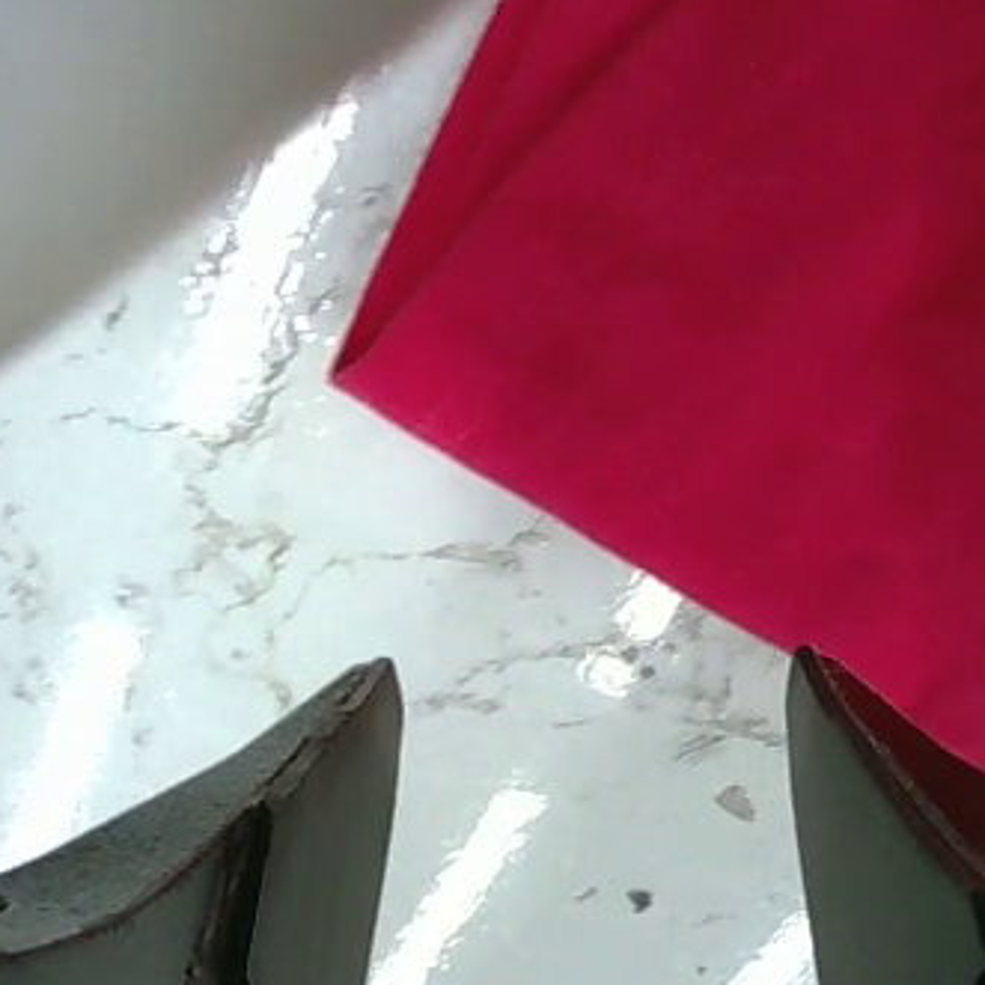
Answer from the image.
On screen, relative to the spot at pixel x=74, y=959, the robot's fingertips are higher.
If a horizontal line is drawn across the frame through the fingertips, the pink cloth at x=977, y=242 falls above it.
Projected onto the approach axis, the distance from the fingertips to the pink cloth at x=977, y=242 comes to 0.069 m.
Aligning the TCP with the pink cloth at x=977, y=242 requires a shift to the right.
